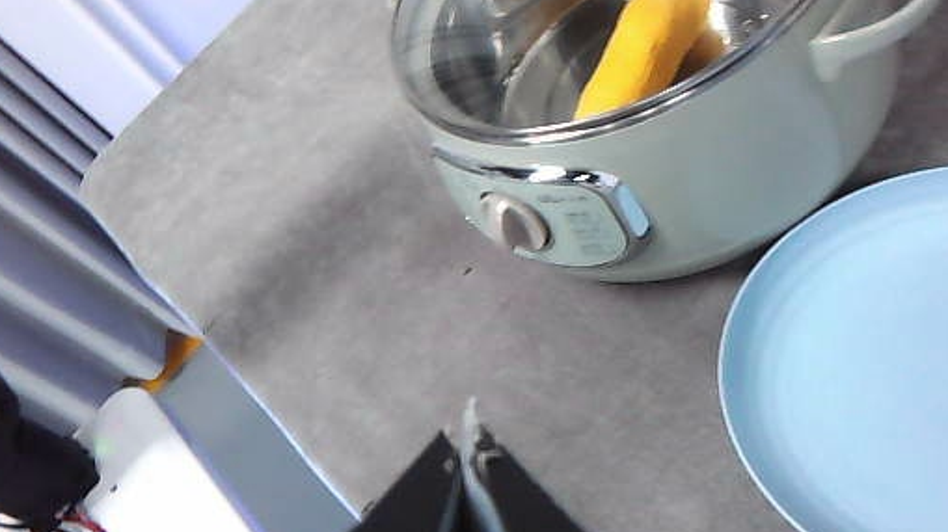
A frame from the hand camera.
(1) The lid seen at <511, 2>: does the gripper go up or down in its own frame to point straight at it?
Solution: up
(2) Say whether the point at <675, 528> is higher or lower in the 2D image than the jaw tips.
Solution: lower
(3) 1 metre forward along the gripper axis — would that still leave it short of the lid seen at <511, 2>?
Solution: no
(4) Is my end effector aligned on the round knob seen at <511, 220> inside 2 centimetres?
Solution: no
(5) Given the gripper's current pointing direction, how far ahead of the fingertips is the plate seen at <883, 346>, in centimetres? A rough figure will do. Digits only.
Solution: 23
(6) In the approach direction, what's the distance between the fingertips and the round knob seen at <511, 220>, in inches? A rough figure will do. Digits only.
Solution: 11
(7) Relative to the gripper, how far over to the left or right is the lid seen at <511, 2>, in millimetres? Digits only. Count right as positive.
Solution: 28
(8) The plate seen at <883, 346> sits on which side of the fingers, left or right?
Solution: right
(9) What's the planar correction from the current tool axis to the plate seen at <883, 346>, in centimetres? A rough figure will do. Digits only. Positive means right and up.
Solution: (19, -9)
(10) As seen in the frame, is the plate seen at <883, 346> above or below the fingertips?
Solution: above
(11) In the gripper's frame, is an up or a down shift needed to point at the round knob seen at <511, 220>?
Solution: down
